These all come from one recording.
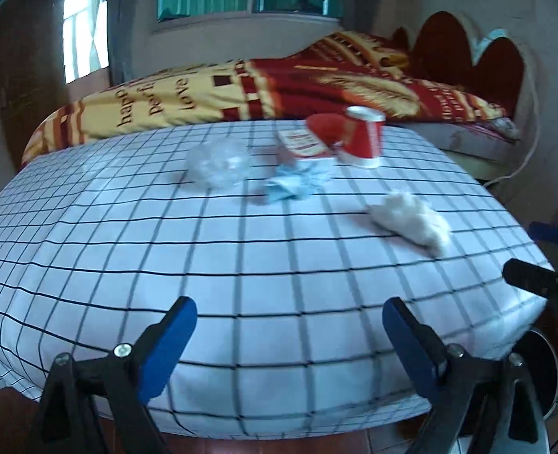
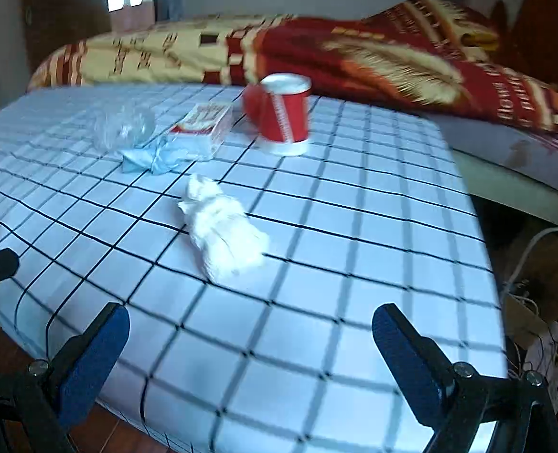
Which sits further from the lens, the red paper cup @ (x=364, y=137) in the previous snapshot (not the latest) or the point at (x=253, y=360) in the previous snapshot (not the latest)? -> The red paper cup @ (x=364, y=137) in the previous snapshot (not the latest).
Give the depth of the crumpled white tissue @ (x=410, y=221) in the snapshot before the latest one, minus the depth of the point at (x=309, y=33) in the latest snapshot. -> -361 millimetres.
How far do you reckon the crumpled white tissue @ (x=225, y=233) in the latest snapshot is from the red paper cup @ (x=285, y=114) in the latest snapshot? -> 170 millimetres.
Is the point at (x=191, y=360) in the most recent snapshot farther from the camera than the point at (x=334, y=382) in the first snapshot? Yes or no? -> Yes.
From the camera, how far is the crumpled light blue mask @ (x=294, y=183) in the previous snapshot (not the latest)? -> 251 millimetres.
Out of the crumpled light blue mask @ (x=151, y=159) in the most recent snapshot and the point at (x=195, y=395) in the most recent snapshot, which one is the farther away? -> The crumpled light blue mask @ (x=151, y=159) in the most recent snapshot.
